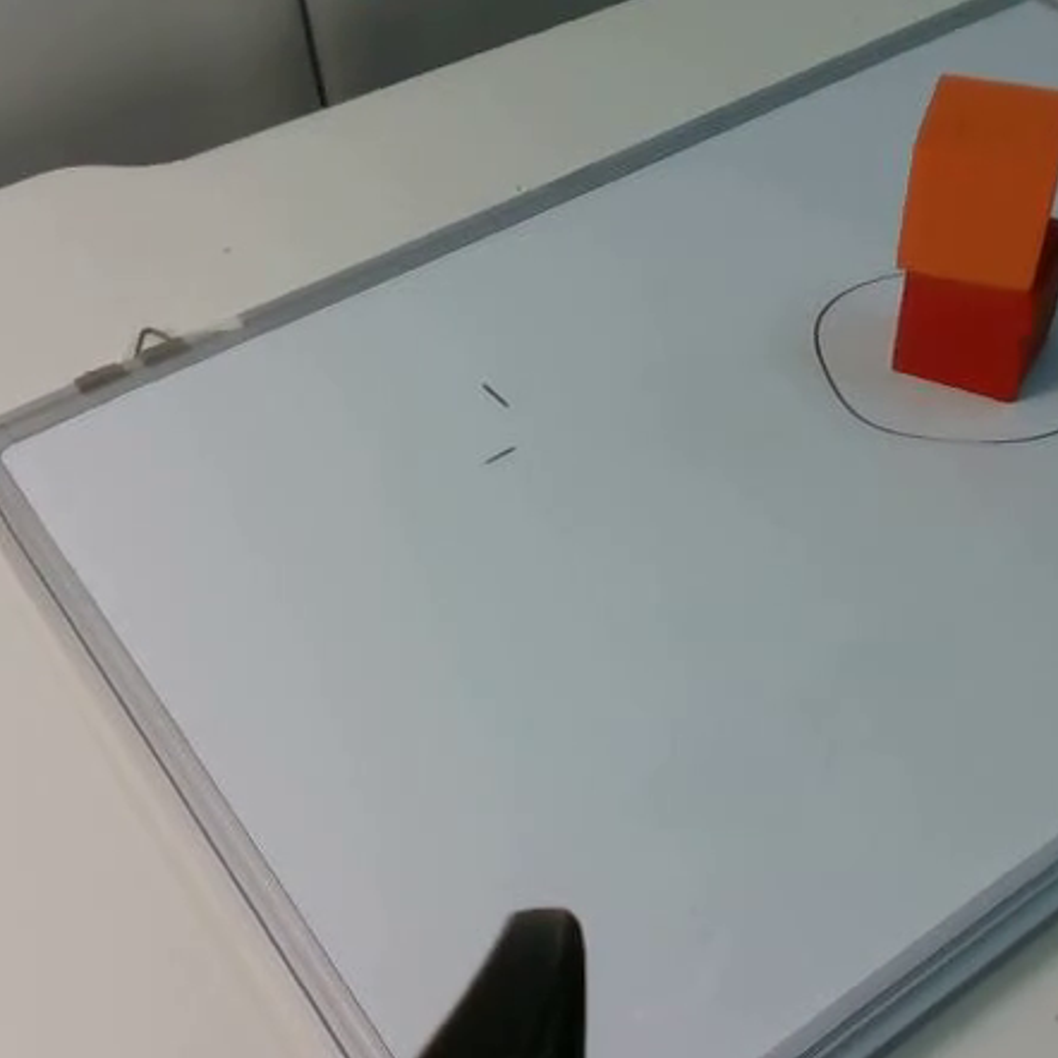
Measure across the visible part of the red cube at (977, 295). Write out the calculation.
Actual span ~ 5.8 cm
Edges: (908, 275), (1051, 316)
Span in pixels = sqrt((1051 - 908)**2 + (316 - 275)**2) = 149 px
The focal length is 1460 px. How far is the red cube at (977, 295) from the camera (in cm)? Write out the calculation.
Distance from the camera = focal length * actual span / span in pixels = 1460 * 5.8 / 149 = 56.8 cm
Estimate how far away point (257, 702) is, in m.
0.48
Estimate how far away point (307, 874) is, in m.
0.44
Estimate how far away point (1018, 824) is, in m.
0.45
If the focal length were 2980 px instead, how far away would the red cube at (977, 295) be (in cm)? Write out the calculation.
Distance from the camera = focal length * actual span / span in pixels = 2980 * 5.8 / 149 = 116.0 cm
